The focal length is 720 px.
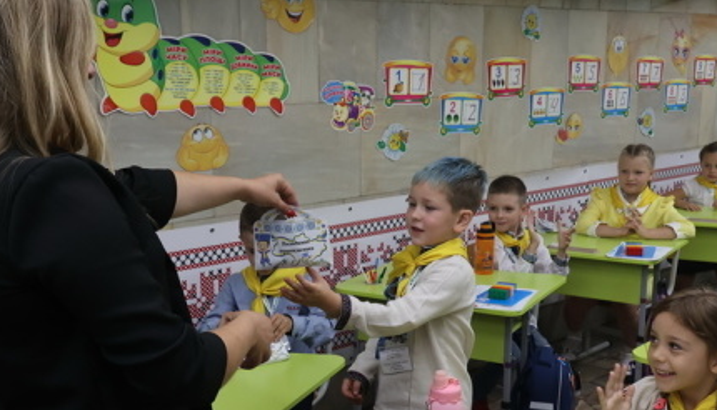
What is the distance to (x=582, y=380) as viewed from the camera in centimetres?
445

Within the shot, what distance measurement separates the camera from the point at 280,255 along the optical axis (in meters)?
1.99

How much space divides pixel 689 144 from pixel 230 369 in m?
6.27

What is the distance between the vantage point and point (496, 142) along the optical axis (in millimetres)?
4764

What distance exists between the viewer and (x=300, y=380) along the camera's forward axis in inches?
95.4

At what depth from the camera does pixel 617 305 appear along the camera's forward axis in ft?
15.3

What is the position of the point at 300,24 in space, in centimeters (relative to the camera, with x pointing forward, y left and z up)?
(360, 29, 90)

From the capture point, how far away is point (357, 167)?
3.98 metres

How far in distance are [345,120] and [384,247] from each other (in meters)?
0.79

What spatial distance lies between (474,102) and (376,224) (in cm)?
107

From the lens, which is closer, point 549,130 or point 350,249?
point 350,249

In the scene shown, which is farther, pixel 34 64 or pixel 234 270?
pixel 234 270

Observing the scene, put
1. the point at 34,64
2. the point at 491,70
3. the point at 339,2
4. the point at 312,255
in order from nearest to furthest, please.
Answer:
the point at 34,64 < the point at 312,255 < the point at 339,2 < the point at 491,70

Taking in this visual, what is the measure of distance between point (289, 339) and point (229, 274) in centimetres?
61

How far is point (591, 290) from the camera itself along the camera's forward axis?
13.9 ft

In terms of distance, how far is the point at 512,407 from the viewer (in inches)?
135

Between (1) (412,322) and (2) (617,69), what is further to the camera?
(2) (617,69)

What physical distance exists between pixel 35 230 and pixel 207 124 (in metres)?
2.38

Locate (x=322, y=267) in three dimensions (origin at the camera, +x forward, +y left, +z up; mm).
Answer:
(2087, 105, -181)

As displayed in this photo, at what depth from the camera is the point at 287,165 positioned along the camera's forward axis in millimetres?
3654

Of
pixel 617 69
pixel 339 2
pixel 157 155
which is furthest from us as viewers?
pixel 617 69

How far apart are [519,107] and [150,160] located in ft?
8.81

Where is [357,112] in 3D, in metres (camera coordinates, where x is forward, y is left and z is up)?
(3.92, 0.01, 0.50)
